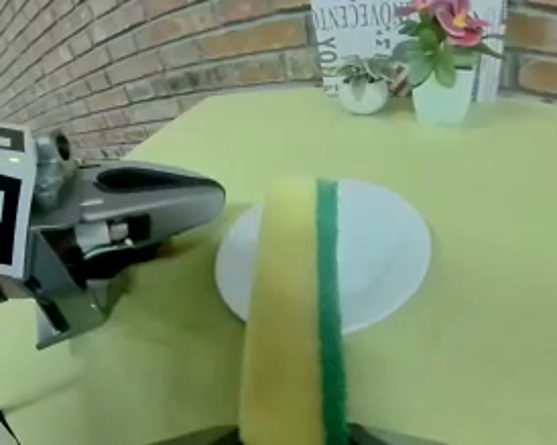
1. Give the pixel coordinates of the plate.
(385,248)
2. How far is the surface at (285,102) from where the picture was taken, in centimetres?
From where the picture was taken, the surface at (285,102) is about 50.0 cm away.
